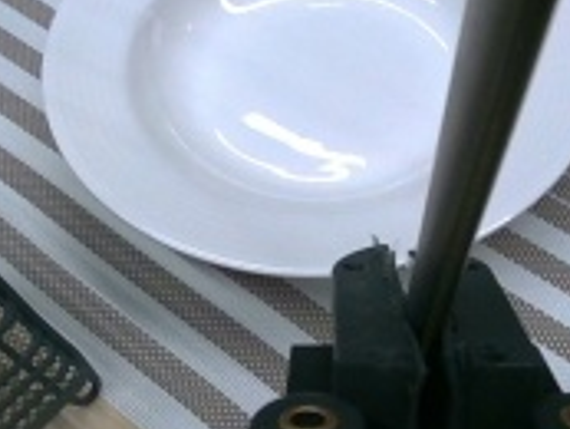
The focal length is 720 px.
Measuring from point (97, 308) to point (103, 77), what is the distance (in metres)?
0.088

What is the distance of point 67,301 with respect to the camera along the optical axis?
26.3 cm

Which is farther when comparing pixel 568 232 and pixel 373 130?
pixel 373 130

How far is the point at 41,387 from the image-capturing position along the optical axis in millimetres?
230

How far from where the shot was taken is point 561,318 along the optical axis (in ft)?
0.798

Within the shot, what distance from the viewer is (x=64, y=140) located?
10.14 inches

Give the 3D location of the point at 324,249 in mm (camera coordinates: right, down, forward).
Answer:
(13, 11, 228)

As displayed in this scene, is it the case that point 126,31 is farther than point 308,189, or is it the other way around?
point 126,31

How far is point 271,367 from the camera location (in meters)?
0.243

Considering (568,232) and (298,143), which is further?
(298,143)

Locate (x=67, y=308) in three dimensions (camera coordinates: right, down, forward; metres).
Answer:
(-0.077, 0.034, 0.262)

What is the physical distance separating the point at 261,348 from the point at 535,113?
128 mm

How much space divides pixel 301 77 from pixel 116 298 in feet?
0.388

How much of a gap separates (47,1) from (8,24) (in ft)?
0.071

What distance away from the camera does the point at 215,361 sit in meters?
0.246

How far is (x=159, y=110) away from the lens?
0.288 meters

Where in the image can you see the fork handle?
(456, 189)

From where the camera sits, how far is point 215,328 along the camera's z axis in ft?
0.828
